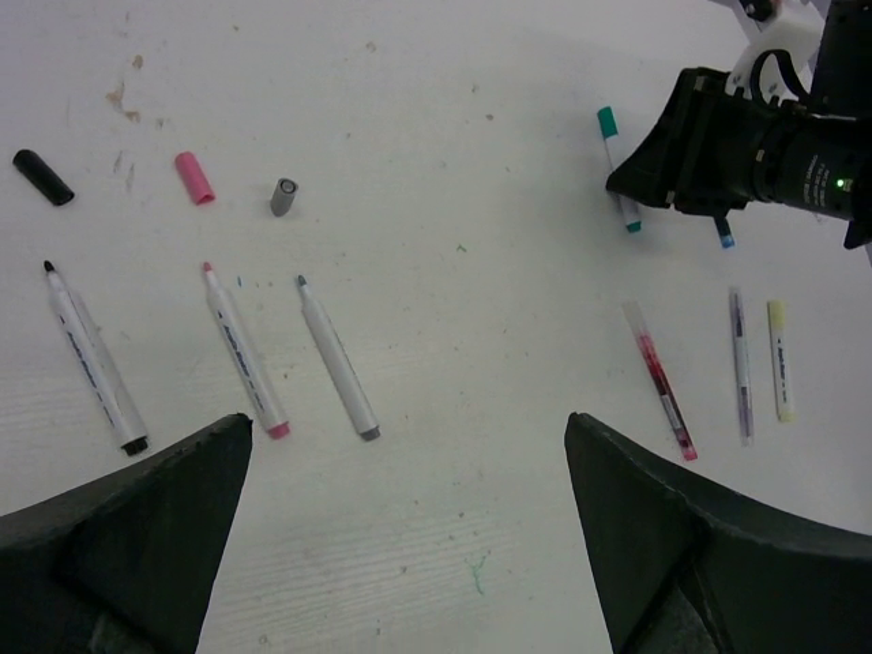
[request] Which piece, right or left, would the small dark pen cap at (29, 162) land in if the picture were sliced top to bottom at a point between the small dark pen cap at (29, 162) and the white pen at (319, 323)?
[reply] Left.
[request] Split the photo with one vertical cut so the small dark pen cap at (29, 162) and the pink pen cap at (188, 169) land in different parts: is the pink pen cap at (188, 169) in the left or right part?
[reply] Right.
[request] Treated as a south-up map, would the small dark pen cap at (29, 162) lie to the north of the white pen at (319, 323)?
[reply] No.
[request] Should a hand pushing the white pen at (319, 323) toward the gripper rest on its left side, camera's view?
[reply] Yes.
